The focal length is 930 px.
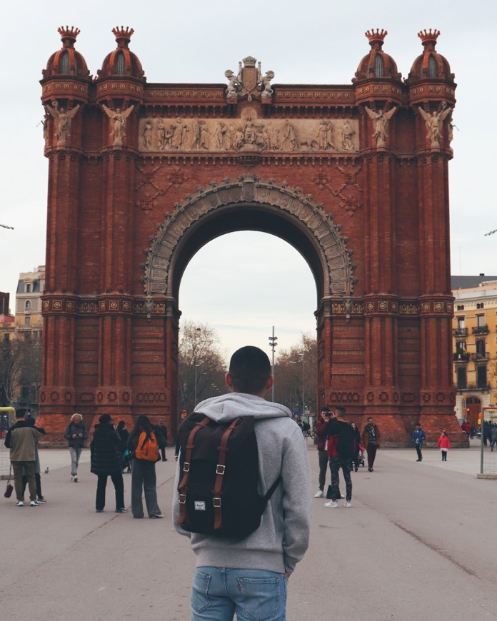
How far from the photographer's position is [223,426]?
4.63m

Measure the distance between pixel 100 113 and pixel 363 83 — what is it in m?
12.9

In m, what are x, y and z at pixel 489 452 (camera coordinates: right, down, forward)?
(12.10, 7.12, 46.81)

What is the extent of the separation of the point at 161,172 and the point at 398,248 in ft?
39.5

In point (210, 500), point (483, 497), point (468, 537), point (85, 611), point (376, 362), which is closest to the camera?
point (210, 500)

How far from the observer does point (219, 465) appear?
4.48 meters

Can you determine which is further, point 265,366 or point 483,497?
point 483,497

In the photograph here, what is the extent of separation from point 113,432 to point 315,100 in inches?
1269

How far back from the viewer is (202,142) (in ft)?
149

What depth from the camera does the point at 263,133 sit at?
45531 mm

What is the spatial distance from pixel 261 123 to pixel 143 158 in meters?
5.99

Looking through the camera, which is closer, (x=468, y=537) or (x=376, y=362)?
(x=468, y=537)

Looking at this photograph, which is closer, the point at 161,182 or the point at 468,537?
the point at 468,537

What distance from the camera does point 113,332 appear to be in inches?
1711

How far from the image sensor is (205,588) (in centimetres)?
452

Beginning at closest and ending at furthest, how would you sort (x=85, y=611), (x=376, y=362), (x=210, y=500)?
1. (x=210, y=500)
2. (x=85, y=611)
3. (x=376, y=362)

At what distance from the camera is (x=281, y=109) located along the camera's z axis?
150ft

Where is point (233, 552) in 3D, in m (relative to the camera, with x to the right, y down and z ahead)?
(-0.08, 1.19, 4.57)

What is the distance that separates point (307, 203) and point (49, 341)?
13907mm

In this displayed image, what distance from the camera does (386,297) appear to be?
43.5m

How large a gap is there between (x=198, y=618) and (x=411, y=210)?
4222 centimetres

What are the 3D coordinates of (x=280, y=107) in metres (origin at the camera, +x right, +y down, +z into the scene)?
(1.55, -9.92, 45.50)

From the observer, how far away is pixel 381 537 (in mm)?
13047
